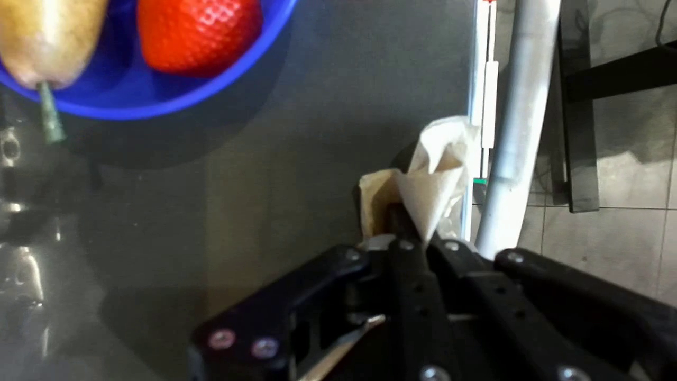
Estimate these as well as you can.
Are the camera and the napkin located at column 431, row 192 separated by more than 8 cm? Yep
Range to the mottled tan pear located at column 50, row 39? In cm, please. About 12.0 cm
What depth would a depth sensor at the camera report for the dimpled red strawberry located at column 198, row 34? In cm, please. About 12.8 cm
